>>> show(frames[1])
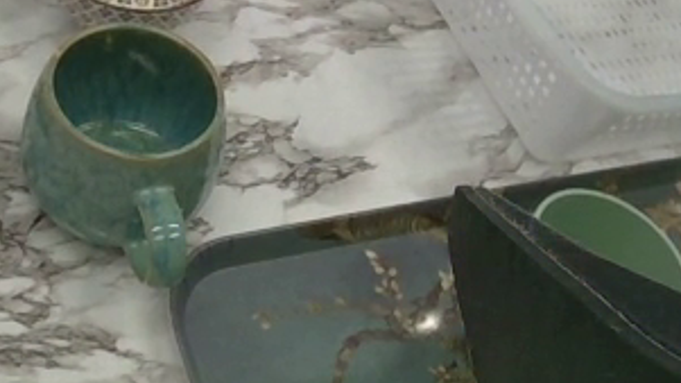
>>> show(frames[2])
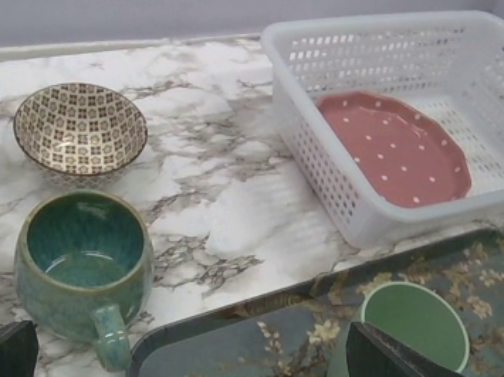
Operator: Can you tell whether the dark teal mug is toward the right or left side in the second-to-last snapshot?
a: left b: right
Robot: a
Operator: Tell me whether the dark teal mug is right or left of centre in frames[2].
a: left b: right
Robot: a
